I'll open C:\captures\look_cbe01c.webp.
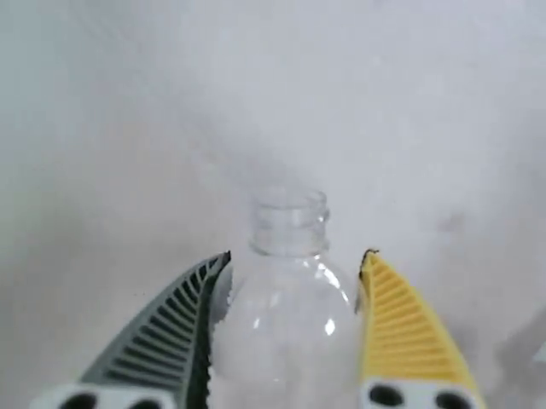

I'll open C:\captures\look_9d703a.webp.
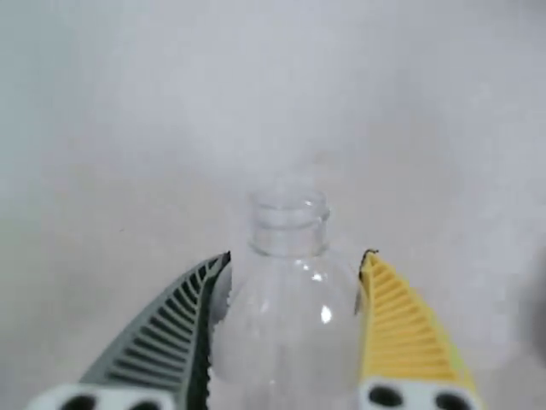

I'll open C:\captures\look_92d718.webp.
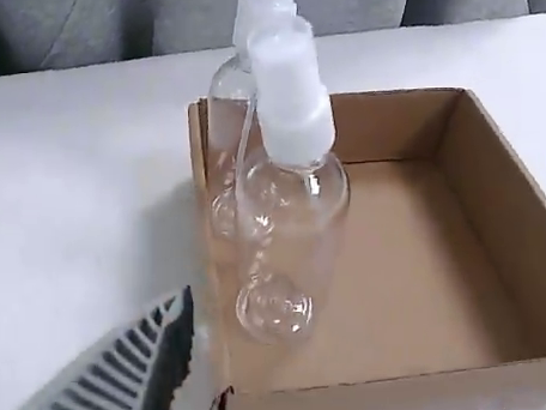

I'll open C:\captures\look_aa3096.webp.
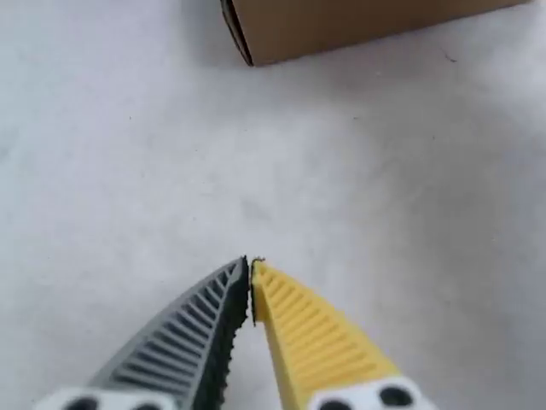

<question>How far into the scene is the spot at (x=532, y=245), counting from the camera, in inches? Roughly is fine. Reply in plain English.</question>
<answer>Approximately 6 inches.</answer>
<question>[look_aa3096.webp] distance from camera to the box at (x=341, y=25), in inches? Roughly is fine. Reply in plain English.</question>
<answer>8 inches from the camera.</answer>
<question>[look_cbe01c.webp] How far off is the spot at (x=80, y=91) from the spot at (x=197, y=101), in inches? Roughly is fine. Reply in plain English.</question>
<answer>My estimate is 2 inches.</answer>
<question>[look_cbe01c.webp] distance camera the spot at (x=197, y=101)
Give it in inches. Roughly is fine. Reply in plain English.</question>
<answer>Maybe 8 inches.</answer>
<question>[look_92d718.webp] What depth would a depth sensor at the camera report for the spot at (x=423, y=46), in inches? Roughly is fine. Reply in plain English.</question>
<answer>I'd say 18 inches.</answer>
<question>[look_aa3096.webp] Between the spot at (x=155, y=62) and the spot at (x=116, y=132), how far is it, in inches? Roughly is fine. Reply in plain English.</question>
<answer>Approximately 2 inches.</answer>
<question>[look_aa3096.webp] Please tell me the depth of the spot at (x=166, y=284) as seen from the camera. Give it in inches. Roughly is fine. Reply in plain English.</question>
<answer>Estimated at 7 inches.</answer>
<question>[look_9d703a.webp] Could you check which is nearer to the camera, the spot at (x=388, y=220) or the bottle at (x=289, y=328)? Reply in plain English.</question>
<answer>The bottle at (x=289, y=328) is nearer.</answer>
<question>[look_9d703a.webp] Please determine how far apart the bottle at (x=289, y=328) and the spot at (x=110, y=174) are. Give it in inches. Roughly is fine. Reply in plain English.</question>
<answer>Roughly 5 inches.</answer>
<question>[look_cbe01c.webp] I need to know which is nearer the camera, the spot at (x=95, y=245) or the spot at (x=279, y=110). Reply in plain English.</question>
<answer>The spot at (x=95, y=245) is nearer.</answer>
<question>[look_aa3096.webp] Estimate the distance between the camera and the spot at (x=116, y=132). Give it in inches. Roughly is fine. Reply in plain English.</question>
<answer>That's 8 inches.</answer>
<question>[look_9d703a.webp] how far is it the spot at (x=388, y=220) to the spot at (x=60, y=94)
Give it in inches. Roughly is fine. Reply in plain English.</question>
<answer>The distance is about 8 inches.</answer>
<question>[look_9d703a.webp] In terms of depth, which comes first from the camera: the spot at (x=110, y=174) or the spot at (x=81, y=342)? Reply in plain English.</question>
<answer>Looks like the spot at (x=81, y=342).</answer>
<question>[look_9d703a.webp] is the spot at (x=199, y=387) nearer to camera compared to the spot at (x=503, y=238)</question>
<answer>Yes.</answer>
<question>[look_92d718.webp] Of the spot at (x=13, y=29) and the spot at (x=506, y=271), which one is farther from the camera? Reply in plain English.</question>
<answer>That would be the spot at (x=13, y=29).</answer>
